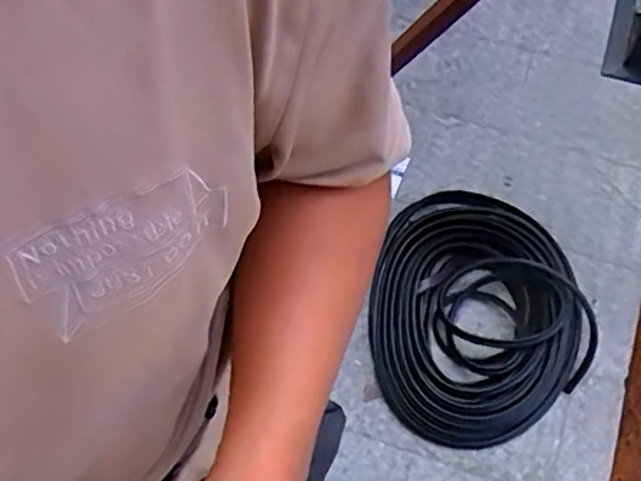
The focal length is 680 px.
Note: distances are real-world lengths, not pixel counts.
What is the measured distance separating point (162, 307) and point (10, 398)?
0.260 ft

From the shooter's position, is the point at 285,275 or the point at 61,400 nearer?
the point at 61,400

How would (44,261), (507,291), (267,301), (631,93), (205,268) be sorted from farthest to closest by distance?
(631,93), (507,291), (267,301), (205,268), (44,261)

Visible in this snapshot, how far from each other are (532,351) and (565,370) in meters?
0.121

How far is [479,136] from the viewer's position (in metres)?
1.881

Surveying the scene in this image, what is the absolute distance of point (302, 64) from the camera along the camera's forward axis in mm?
296

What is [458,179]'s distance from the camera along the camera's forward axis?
1.768m

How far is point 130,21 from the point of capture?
22.9cm

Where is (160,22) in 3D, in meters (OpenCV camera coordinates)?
(-0.055, -0.075, 0.235)

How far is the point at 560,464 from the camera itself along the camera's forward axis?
148.9 centimetres

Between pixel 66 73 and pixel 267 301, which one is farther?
pixel 267 301

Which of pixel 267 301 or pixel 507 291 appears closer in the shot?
pixel 267 301

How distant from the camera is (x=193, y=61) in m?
0.250

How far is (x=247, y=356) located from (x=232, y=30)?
0.686ft

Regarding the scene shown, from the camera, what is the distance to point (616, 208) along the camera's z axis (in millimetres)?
1718

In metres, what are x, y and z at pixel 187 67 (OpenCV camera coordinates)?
(-0.049, -0.063, 0.249)

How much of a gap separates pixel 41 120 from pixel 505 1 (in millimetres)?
2109

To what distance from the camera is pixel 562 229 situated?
176.6cm

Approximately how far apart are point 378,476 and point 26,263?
1.366 m

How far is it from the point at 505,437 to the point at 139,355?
1324 mm

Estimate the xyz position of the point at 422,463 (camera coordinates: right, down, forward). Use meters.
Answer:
(0.224, 0.490, 1.497)

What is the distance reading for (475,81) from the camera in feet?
6.455

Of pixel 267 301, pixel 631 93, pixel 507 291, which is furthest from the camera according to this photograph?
pixel 631 93
